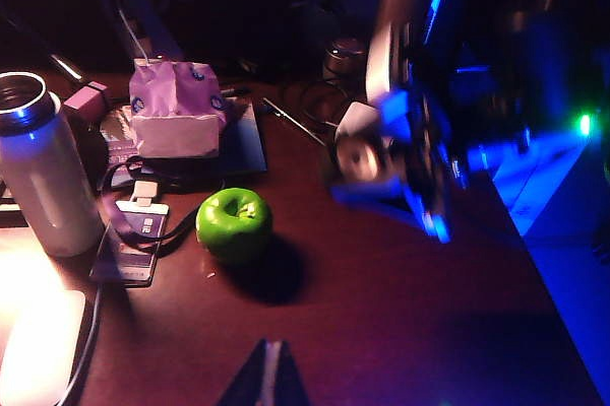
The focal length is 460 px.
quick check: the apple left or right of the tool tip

Left.

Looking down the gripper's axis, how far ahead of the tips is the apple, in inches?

12.5 inches.

